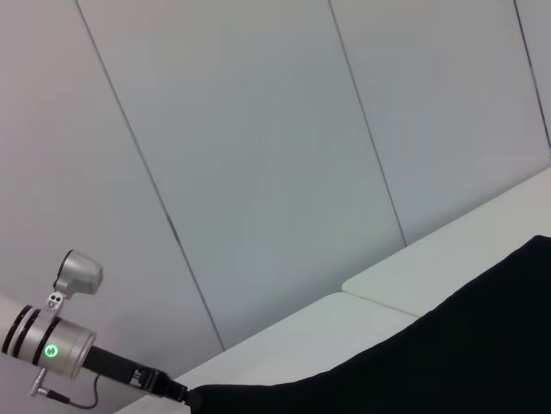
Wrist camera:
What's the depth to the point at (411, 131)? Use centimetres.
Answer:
96.5
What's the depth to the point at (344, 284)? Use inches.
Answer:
35.0
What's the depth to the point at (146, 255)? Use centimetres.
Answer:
82.4
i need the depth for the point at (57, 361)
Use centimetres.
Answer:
52.4
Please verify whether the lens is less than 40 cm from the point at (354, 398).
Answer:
no
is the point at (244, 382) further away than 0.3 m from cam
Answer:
yes
